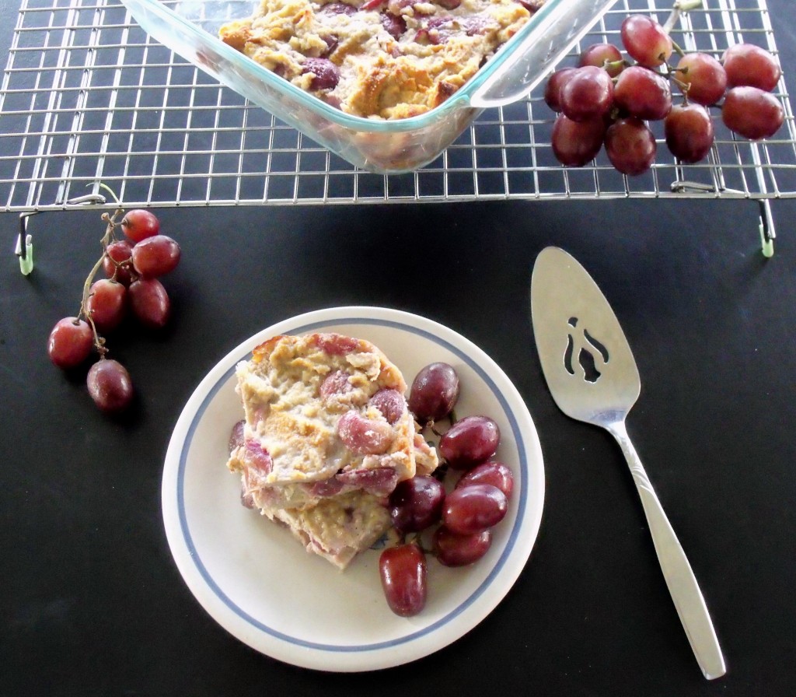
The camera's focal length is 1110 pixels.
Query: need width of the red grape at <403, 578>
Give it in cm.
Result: 2.0 centimetres
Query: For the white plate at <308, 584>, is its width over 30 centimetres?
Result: No
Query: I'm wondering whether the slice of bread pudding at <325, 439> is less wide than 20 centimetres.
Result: Yes
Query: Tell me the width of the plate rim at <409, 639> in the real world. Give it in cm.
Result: 17.6 centimetres
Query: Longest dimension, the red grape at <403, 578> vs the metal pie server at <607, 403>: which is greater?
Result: The metal pie server
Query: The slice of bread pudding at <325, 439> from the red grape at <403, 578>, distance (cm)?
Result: 7.2 centimetres
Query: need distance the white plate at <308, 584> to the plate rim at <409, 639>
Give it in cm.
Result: 5.7 centimetres
